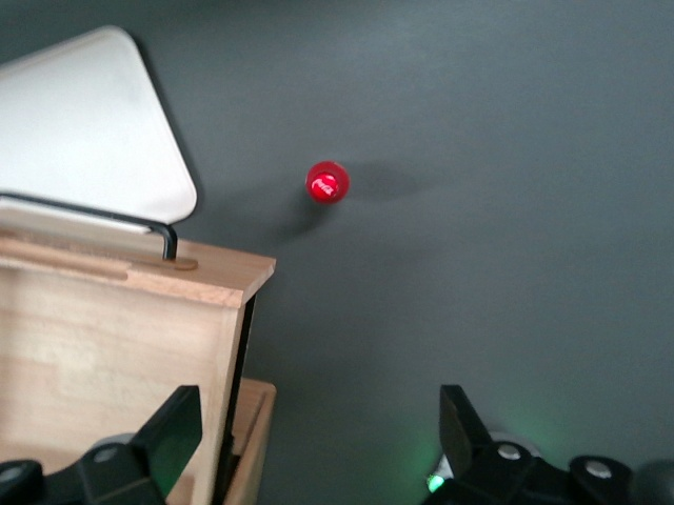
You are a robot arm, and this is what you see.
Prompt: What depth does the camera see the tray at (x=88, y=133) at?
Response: 582 millimetres

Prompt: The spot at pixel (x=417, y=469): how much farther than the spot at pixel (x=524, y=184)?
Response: 97 millimetres

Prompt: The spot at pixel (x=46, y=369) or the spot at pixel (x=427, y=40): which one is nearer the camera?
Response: the spot at pixel (x=46, y=369)

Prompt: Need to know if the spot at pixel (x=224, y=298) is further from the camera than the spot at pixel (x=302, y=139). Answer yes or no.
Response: no

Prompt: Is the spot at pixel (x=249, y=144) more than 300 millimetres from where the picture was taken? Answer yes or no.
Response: yes

